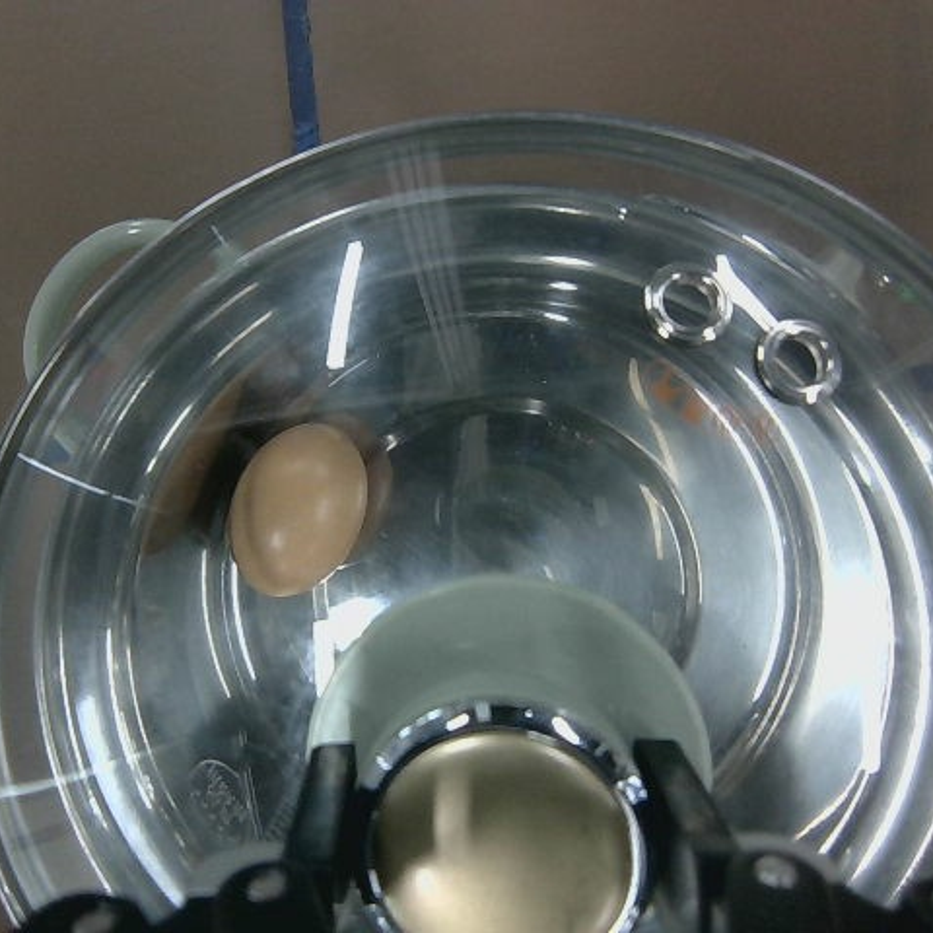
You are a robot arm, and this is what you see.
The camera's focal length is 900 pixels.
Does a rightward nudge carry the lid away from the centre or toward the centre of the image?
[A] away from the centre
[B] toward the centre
A
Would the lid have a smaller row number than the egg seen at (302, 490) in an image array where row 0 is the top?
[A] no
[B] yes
B
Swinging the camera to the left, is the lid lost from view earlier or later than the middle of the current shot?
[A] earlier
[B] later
A
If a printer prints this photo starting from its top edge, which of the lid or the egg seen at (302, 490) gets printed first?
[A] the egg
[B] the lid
B
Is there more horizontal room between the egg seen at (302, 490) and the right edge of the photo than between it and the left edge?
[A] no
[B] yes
B
